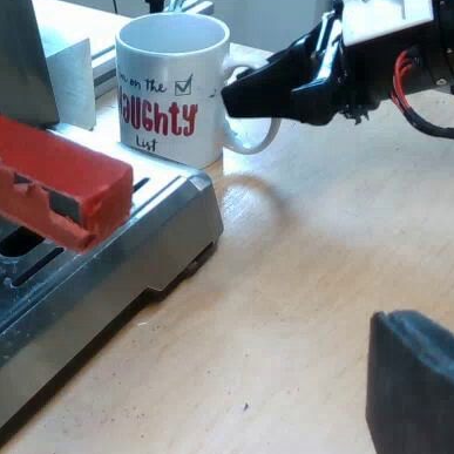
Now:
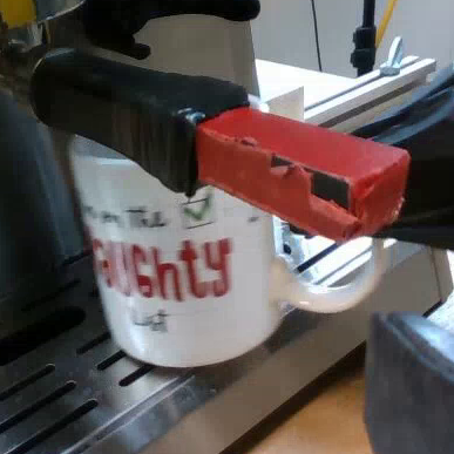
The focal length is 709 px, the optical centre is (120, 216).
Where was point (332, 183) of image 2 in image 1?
[65, 202]
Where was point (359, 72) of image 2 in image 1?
[151, 8]
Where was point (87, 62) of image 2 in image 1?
out of view
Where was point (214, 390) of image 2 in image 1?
[8, 356]
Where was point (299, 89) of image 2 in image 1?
[86, 41]
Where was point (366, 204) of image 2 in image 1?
[96, 218]
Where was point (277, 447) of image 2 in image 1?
[73, 395]
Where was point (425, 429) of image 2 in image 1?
on the gripper
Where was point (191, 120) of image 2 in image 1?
out of view
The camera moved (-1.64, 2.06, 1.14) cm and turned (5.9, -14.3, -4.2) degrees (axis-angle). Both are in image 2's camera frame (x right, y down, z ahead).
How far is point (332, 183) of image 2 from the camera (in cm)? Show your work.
In image 1: (65, 202)
Lens distortion: small
Without the rotation = (65, 202) rotated by (-5.9, 14.3, 4.2) degrees = (242, 278)
Shift in y = 278 - 183 = 95 px
Pixels from centre = 278 - 216 = 62 px
Depth = (focal length × move down - pixels from centre × move ahead) / shift = (709 × 2.06 - 62 × 1.14) / 95 = (1460.54 - 70.68) / 95 = 1389.86 / 95 = 14.6 cm
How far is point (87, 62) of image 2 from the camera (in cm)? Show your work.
In image 1: out of view, so can't triangulate
Estimated depth ≈ 21.8 cm
